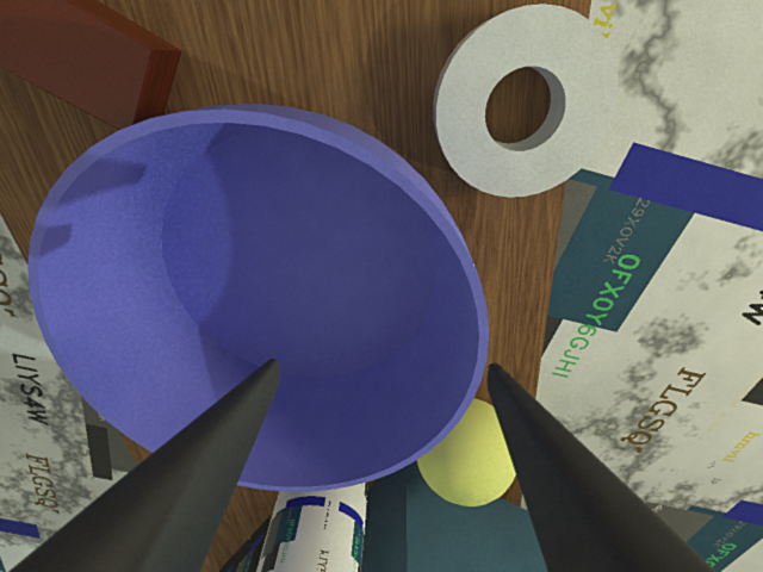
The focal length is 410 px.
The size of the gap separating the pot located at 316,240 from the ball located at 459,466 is 0.9 inches.
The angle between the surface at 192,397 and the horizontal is 82°.
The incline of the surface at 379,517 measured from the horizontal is 90°.
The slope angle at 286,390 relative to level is 72°.
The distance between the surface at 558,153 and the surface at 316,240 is 4.8 inches.
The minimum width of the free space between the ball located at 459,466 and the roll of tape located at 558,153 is 4.8 inches.
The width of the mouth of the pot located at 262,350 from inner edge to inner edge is 6.8 inches.
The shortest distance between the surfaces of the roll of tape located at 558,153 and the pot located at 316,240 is 0.5 inches.
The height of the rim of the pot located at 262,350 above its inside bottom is 2.7 inches.
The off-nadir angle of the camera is 29°.
